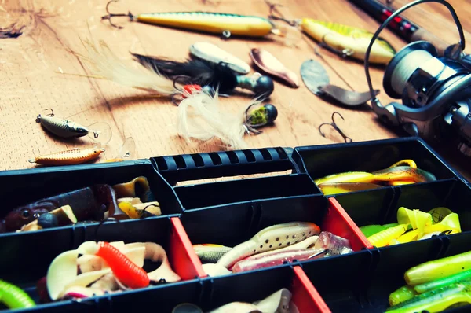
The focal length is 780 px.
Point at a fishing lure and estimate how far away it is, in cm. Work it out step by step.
Location: (207, 75)
Edges: (132, 53), (273, 88)
Size in the image = √((273 - 132)² + (88 - 53)²) = 145 px
Real size ≈ 9.9 cm
Distance = focal length × real size / size in the image = 780 × 9.9 / 145 = 53.3 cm
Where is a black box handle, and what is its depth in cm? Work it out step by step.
Location: (223, 164)
Edges: (155, 167), (290, 158)
Size in the image = √((290 - 155)² + (167 - 158)²) = 135 px
Real size ≈ 7.2 cm
Distance = focal length × real size / size in the image = 780 × 7.2 / 135 = 41.6 cm
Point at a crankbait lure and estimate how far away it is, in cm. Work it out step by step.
Location: (342, 39)
Edges: (270, 12), (392, 55)
Size in the image = √((392 - 270)² + (55 - 12)²) = 129 px
Real size ≈ 10.3 cm
Distance = focal length × real size / size in the image = 780 × 10.3 / 129 = 62.3 cm
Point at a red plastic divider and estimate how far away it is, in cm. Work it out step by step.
Location: (184, 253)
Edges: (171, 218), (192, 278)
Size in the image = √((192 - 171)² + (278 - 218)²) = 64 px
Real size ≈ 3.0 cm
Distance = focal length × real size / size in the image = 780 × 3.0 / 64 = 36.6 cm
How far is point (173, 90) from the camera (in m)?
0.513
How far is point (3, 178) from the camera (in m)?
0.372
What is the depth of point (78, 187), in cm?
39.1
